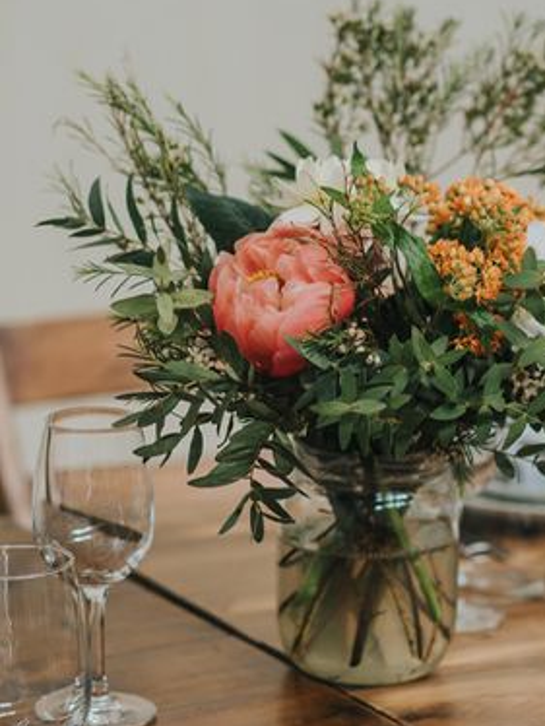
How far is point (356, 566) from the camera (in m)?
1.714
